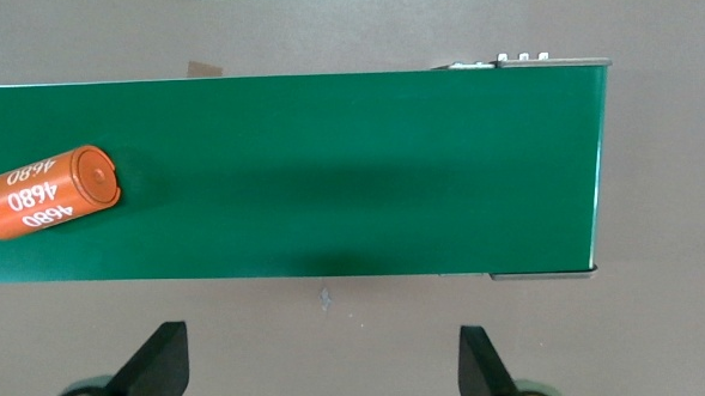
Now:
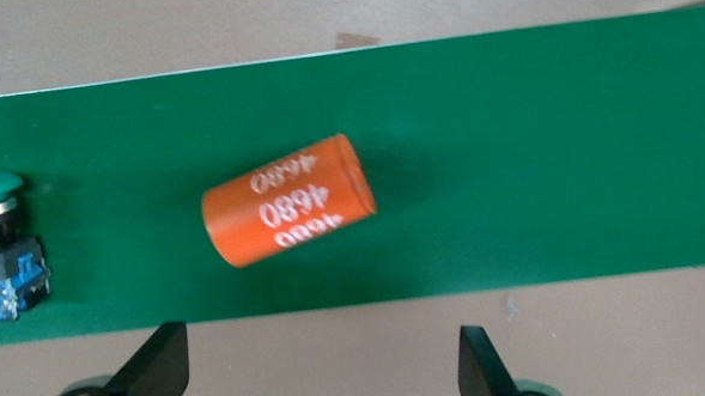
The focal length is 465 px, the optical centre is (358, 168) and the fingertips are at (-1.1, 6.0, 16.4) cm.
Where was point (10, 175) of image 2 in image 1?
out of view
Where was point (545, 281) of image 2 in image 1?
[303, 275]
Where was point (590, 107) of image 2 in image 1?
[349, 139]
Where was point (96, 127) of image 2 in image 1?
out of view
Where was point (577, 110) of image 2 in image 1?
[338, 141]
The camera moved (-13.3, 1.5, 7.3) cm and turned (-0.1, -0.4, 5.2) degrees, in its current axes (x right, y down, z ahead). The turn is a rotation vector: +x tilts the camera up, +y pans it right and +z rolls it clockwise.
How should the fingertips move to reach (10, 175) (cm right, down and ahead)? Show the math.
In image 1: out of view, so can't triangulate
Depth by eye ≈ 25.8 cm
Right of the camera ≈ -19.6 cm
Down from the camera ≈ 0.4 cm
Offset = (right, down, depth) − fingertips = (-19.6, 0.4, 25.8) − (-1.1, 6.0, 16.4) = (-18.5, -5.6, 9.4) cm
Is that point where the fingertips would close? no
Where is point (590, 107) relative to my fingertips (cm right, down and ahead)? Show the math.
In image 1: (349, 139)
Lens distortion: small
With the camera's turn undone = (349, 139) rotated by (0.1, 0.4, -5.2) degrees = (350, 139)
Disparity in x = 350 − 590 = -240 px
Pixels from centre = 350 − 358 = -8 px
Depth = (focal length × move right − pixels from centre × move ahead) ÷ disparity = (465 × (-13.3) − (-8) × 7.3) ÷ (-240) = (-6184.5 − (-58.4)) ÷ (-240) = -6126.1 ÷ (-240) = 25.5 cm
Right of the camera = (x − centre x) × depth ÷ focal length = (590 − 358) × 25.5 ÷ 465 = 12.7 cm
Down from the camera = (y − centre y) × depth ÷ focal length = (107 − 168) × 25.5 ÷ 465 = -3.3 cm
Offset = (right, down, depth) − fingertips = (12.7, -3.3, 25.5) − (-1.1, 6.0, 16.4) = (13.8, -9.3, 9.1) cm
Is that point where the fingertips would close? no
